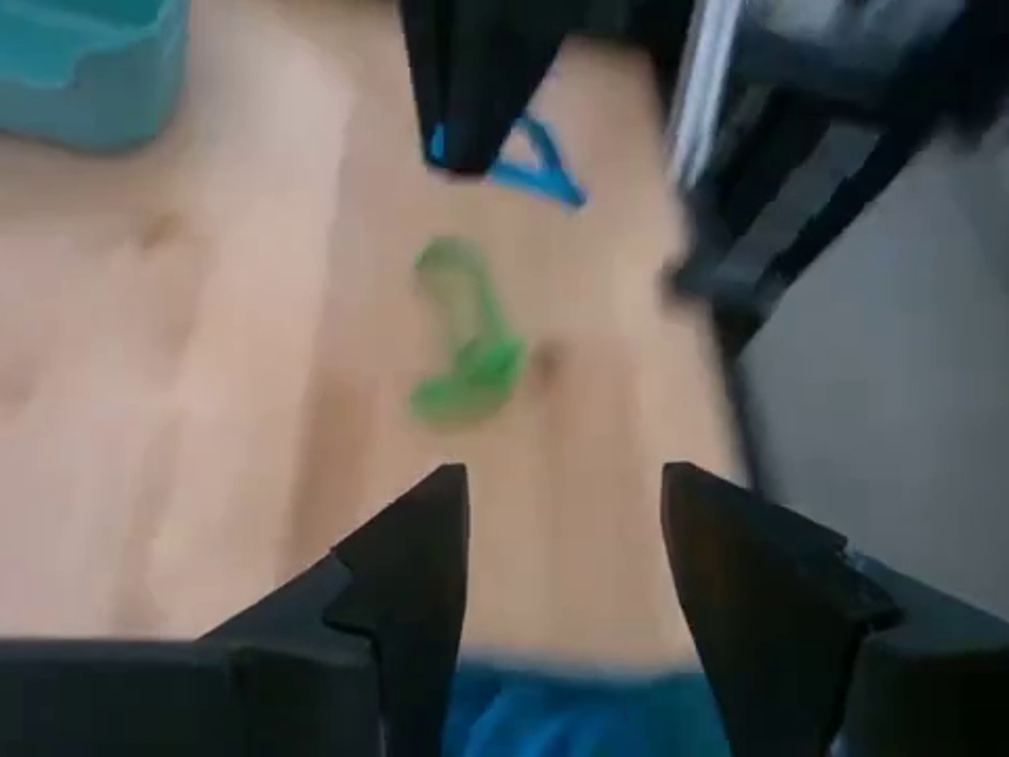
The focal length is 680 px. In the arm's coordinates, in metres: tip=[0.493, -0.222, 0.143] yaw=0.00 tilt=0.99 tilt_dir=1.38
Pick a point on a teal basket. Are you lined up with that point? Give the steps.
Teal basket: pixel (57, 93)
Where the gripper would land if lowered vertically: (412, 685)
Offset right in the picture: about -0.163 m
Offset up in the picture: about 0.197 m
Picture right, in the arm's axes = (cos(yaw), sin(yaw)) = (cos(0.00), sin(0.00)) = (1.000, 0.000)
Picture up, in the arm's axes = (-sin(yaw), cos(yaw)) = (0.000, 1.000)
Move = offset right * picture right + offset up * picture up = -0.163 * (1.000, 0.000) + 0.197 * (0.000, 1.000) = (-0.163, 0.197) m
New position = tip + move = (0.493, -0.222) + (-0.163, 0.197) = (0.330, -0.025) m
Distance to move = sqrt((-0.163)^2 + 0.197^2) = 0.256 m
Lined up (within 0.02 m)? 0.256 >= 0.02, so no
